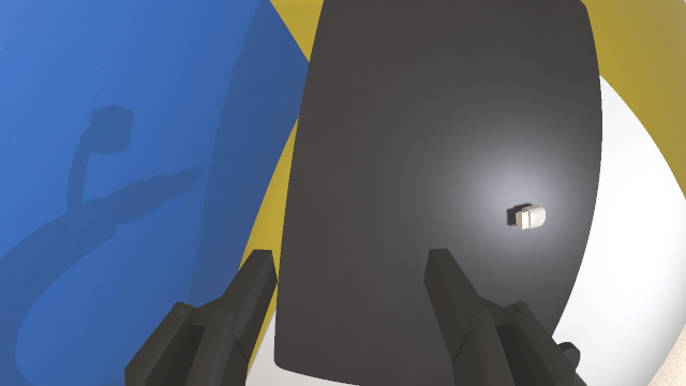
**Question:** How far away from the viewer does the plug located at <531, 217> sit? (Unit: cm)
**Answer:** 19.0 cm

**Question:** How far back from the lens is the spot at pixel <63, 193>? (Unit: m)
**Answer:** 0.190 m

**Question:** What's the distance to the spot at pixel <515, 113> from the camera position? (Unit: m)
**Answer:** 0.199 m

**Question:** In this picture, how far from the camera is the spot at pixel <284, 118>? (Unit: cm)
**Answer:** 84.4 cm

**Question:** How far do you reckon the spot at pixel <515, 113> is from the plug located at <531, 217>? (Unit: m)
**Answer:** 0.101 m

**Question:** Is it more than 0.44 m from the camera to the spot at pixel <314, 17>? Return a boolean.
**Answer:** True

